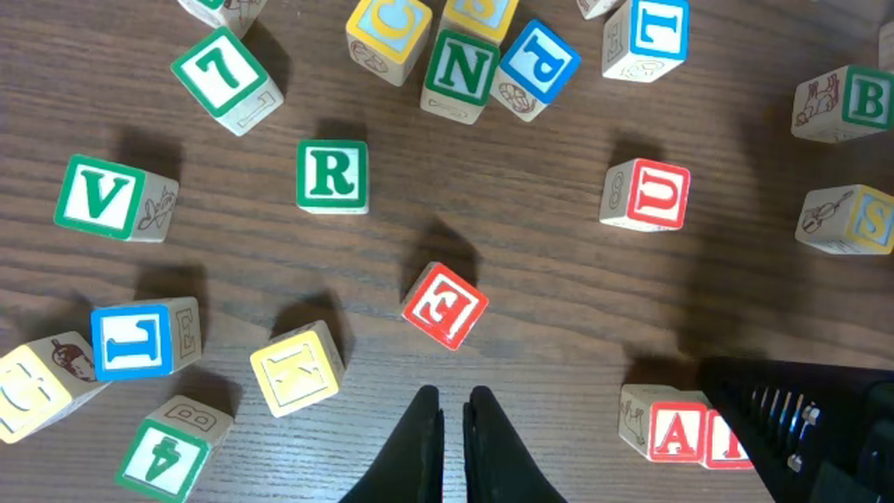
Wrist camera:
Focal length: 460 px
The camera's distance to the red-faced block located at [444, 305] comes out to 20.4 cm.
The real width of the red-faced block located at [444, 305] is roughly 3.2 cm.
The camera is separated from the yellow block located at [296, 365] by 19.5 cm.
